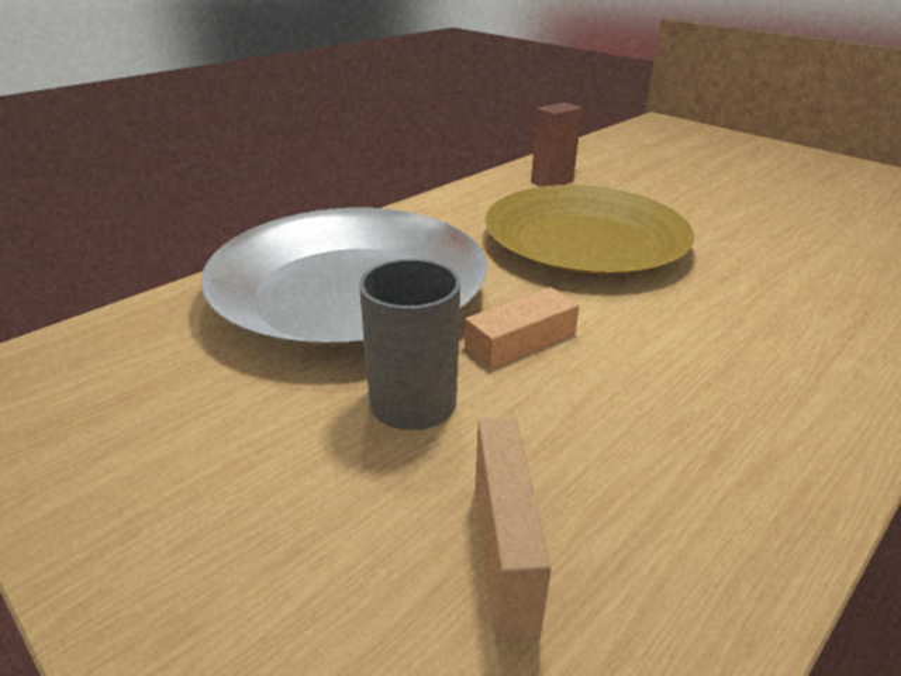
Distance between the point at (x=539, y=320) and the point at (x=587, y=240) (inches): 9
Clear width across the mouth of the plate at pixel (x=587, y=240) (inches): 8
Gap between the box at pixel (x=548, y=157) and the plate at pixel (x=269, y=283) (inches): 9
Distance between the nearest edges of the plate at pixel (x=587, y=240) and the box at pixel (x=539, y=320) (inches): 2
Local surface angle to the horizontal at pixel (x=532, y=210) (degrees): 28
